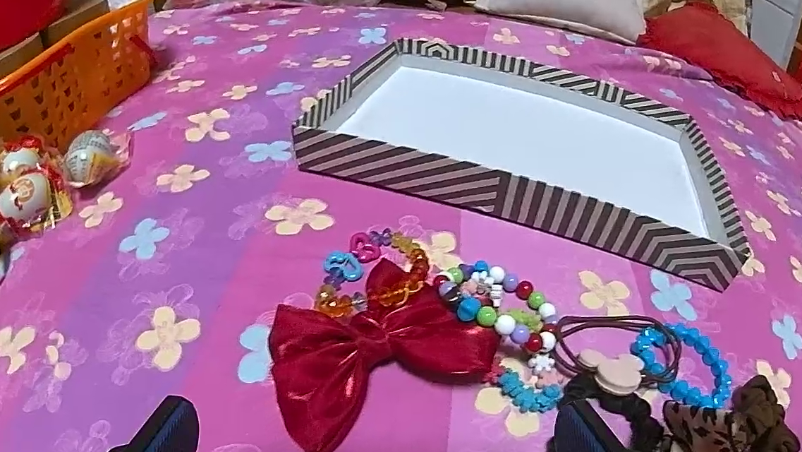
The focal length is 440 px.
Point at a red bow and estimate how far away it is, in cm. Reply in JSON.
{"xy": [324, 359], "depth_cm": 19.2}
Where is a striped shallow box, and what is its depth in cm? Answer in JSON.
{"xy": [563, 212], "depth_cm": 24.8}
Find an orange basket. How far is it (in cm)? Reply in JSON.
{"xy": [57, 97], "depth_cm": 31.9}
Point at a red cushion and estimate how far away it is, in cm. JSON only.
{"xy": [696, 33], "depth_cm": 60.6}
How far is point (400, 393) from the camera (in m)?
0.197
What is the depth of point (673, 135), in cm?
36.0
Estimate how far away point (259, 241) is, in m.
0.264
